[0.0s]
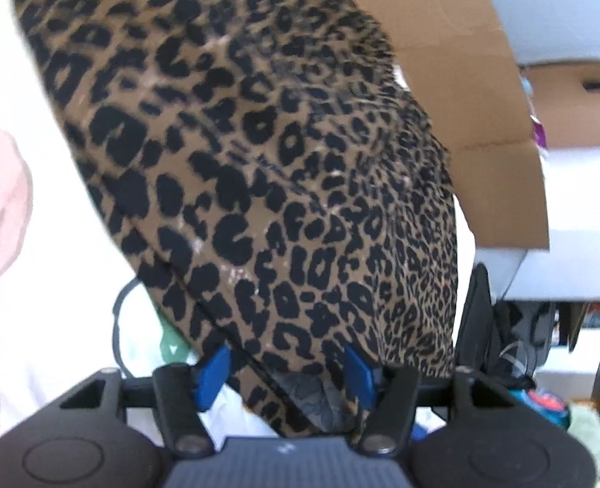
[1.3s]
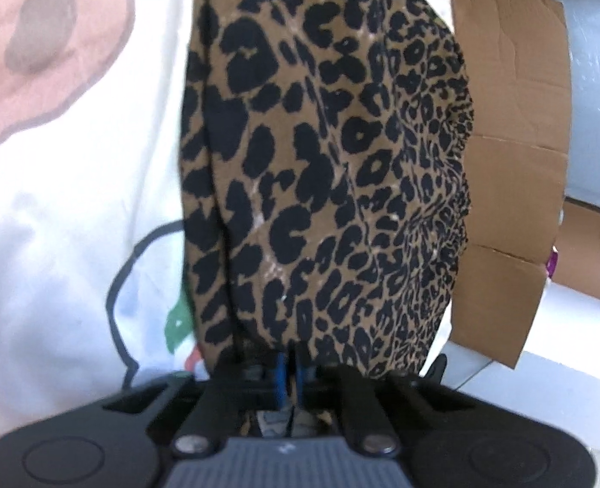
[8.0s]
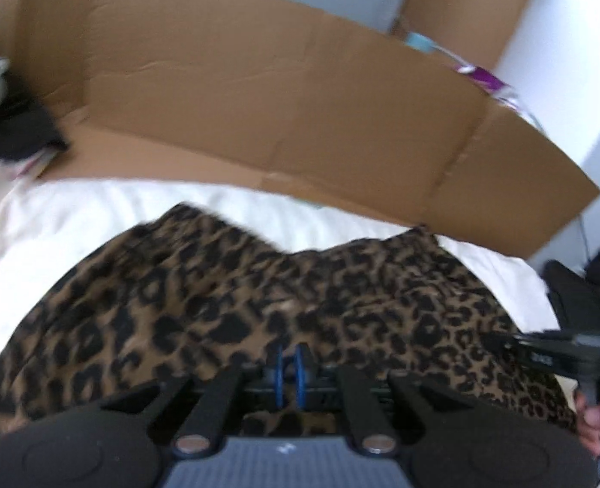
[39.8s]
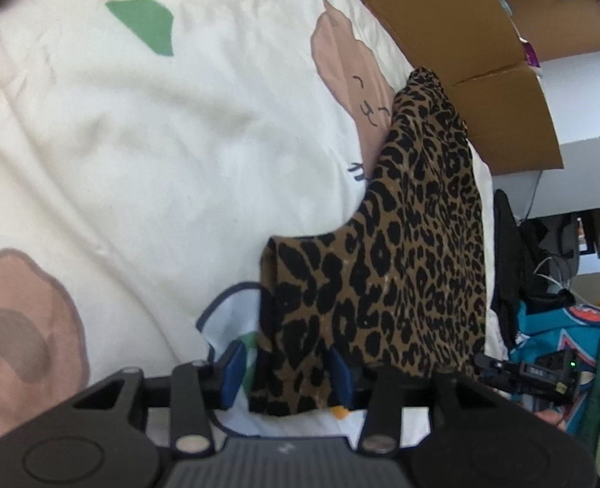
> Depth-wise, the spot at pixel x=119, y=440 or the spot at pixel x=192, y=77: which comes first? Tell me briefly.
Looks like the spot at pixel x=119, y=440.
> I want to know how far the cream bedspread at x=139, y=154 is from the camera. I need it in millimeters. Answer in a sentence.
It's 129 mm away.
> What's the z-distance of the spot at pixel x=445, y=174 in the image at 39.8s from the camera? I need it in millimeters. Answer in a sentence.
I'd estimate 355 mm.
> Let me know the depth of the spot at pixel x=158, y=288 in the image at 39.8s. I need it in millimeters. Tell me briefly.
126 mm, roughly.
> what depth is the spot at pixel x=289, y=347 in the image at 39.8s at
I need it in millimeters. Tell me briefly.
Looks like 158 mm.
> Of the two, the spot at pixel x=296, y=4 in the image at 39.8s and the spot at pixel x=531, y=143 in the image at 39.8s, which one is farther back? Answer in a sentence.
The more distant is the spot at pixel x=531, y=143 in the image at 39.8s.
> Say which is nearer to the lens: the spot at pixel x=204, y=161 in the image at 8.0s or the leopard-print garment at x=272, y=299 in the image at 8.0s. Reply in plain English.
Should be the leopard-print garment at x=272, y=299 in the image at 8.0s.
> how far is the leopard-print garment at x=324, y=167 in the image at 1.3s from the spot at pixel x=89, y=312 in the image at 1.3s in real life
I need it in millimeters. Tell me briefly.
Somewhere around 124 mm.
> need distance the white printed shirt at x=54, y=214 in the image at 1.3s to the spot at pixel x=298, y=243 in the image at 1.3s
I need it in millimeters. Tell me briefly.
Approximately 122 mm.
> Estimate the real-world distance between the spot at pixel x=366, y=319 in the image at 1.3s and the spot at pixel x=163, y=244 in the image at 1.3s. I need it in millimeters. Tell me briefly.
Around 185 mm.
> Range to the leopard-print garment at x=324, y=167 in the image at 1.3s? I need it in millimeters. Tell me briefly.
159 mm.
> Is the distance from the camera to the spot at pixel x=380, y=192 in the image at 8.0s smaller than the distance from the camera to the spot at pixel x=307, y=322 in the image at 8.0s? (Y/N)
N
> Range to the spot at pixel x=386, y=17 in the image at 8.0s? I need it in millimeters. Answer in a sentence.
It's about 351 mm away.
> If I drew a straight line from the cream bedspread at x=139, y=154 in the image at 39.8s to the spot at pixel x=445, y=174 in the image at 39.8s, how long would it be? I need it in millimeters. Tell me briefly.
Somewhere around 335 mm.
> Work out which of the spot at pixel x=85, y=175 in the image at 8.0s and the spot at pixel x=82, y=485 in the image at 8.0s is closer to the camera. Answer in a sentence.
The nearer one is the spot at pixel x=82, y=485 in the image at 8.0s.
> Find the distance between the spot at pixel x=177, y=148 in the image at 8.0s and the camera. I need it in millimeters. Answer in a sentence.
It's 449 mm away.
